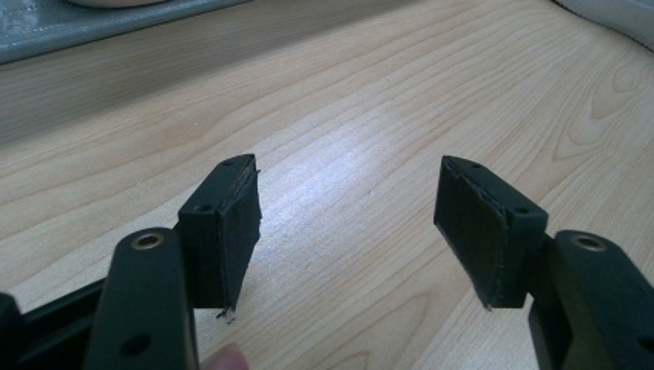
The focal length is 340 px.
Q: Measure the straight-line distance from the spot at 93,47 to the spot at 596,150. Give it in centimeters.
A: 32 cm
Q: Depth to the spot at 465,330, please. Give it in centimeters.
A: 15 cm
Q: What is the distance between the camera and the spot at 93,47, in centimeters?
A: 17 cm
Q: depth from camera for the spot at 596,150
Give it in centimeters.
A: 24 cm
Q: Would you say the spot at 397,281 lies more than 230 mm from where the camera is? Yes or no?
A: no
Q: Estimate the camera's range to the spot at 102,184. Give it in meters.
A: 0.14 m
